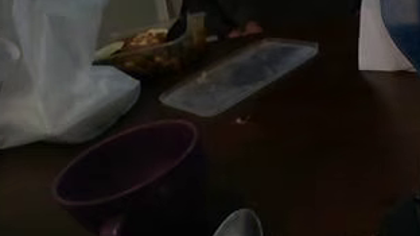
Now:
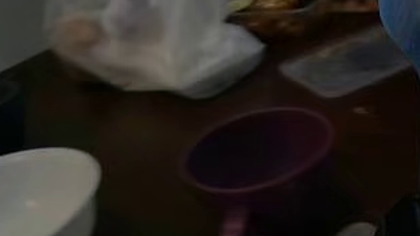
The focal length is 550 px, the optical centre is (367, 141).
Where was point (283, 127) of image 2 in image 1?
[156, 141]
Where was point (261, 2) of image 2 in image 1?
[133, 42]
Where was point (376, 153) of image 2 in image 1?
[256, 153]
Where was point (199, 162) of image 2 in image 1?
[74, 187]
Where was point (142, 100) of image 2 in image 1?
[20, 156]
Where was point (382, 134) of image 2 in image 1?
[262, 136]
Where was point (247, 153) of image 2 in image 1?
[124, 172]
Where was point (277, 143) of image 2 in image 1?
[153, 158]
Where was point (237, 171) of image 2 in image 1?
[117, 192]
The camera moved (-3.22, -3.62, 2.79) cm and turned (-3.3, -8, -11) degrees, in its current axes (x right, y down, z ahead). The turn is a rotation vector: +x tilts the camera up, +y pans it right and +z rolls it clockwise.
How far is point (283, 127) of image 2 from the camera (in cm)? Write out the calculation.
In image 1: (156, 141)
Lens distortion: small
With the camera's turn undone = (156, 141) rotated by (3.3, 8, 11) degrees = (246, 78)
Parallax in y = 78 − 127 = -49 px
Pixels from centre = 78 − 141 = -63 px
Depth = (focal length × move down − pixels from centre × move ahead) / parallax = (550 × (-3.62) − (-63) × 2.79) / (-49) = (-1991 − (-175.77)) / (-49) = -1815.23 / (-49) = 37.0 cm
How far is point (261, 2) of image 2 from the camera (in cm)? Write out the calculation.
In image 1: (133, 42)
Lens distortion: small
With the camera's turn undone = (133, 42) rotated by (3.3, 8, 11) degrees = (241, -20)
Parallax in y = -20 − 2 = -22 px
Pixels from centre = -20 − 141 = -161 px
Depth = (focal length × move down − pixels from centre × move ahead) / parallax = (550 × (-3.62) − (-161) × 2.79) / (-22) = (-1991 − (-449.19)) / (-22) = -1541.81 / (-22) = 70.1 cm
